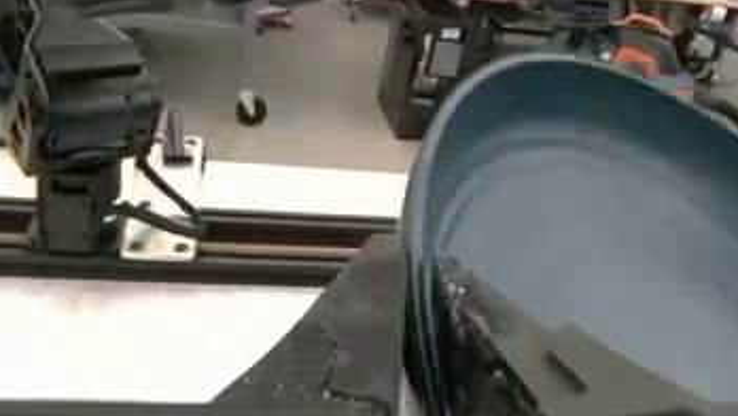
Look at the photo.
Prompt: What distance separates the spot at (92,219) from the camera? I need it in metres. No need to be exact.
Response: The estimated depth of the spot at (92,219) from the camera is 0.45 m.

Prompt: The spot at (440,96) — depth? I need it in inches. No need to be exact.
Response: Along the camera's viewing axis, the spot at (440,96) is 107 in out.

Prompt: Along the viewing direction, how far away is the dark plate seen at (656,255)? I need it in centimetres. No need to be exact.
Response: Looking through the camera, the dark plate seen at (656,255) is about 17 cm away.

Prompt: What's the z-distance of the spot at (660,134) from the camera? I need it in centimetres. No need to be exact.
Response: The distance between the lens and the spot at (660,134) is 17 cm.

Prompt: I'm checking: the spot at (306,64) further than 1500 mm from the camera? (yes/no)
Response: Yes

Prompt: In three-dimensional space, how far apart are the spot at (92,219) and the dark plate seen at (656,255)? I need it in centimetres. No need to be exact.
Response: In the real scene, the spot at (92,219) and the dark plate seen at (656,255) are separated by 38 cm, point to point.

